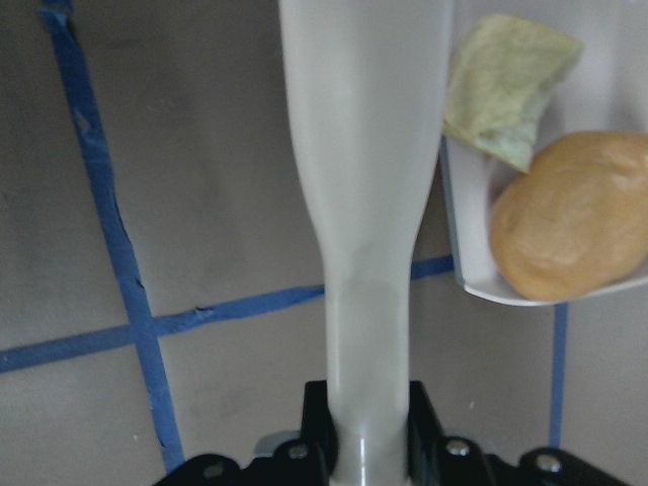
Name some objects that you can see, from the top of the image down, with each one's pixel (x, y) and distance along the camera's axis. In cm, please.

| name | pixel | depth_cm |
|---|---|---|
| pale green cloth | [503, 76] | 19.5 |
| brown potato | [575, 225] | 21.2 |

